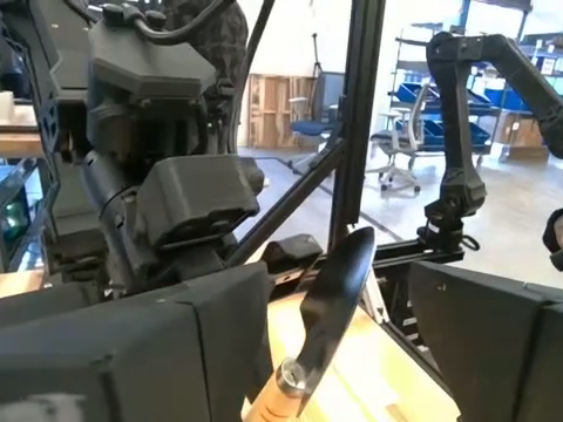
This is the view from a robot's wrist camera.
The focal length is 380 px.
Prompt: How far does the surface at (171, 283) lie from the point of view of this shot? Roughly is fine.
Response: I'd estimate 21 centimeters.

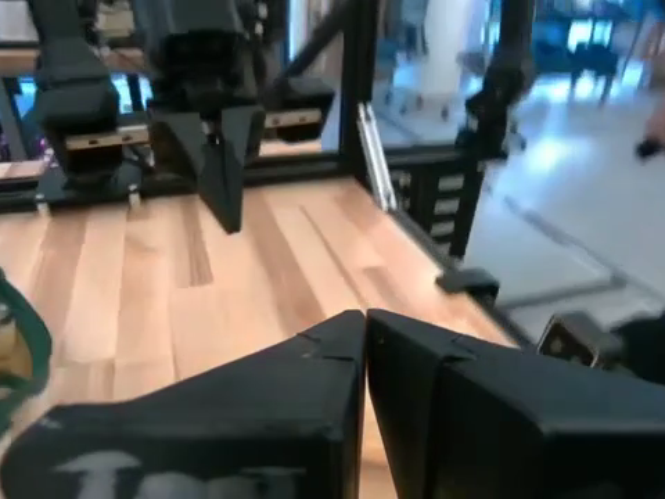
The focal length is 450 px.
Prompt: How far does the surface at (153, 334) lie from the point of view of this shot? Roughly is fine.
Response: I'd estimate 37 centimeters.

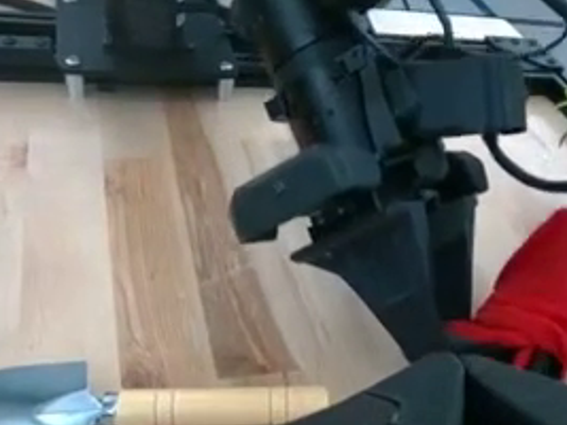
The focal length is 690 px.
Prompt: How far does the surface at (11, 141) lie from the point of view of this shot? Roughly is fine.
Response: I'd estimate 48 centimeters.

